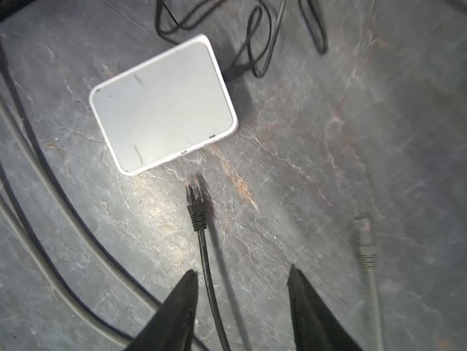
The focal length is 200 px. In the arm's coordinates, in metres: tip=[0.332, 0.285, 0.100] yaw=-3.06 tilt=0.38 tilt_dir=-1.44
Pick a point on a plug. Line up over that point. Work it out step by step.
Plug: at (197, 206)
Spot straight below the gripper: (242, 217)
Gap right in the image ~ -0.040 m
Gap up in the image ~ 0.010 m
Image right, in the arm's axes = (cos(yaw), sin(yaw)) = (cos(-3.06), sin(-3.06)) = (-0.997, -0.082)
Image up, in the arm's axes = (-sin(yaw), cos(yaw)) = (0.082, -0.997)
Move = gap right * image right + gap up * image up = -0.040 * (-0.997, -0.082) + 0.010 * (0.082, -0.997) = (0.041, -0.007) m
New position = tip + move = (0.332, 0.285) + (0.041, -0.007) = (0.373, 0.278) m
Distance to move = sqrt(0.041**2 + (-0.007)**2) = 0.042 m
Lined up before the move (within 0.02 m)? 0.042 >= 0.02, so no
